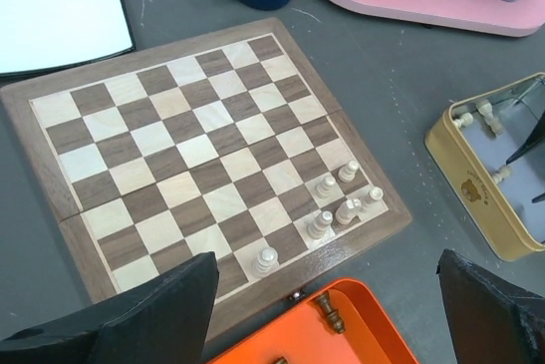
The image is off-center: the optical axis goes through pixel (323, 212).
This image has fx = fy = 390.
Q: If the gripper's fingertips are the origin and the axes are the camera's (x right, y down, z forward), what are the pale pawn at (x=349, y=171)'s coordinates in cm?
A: 2.4, -5.9, 23.4
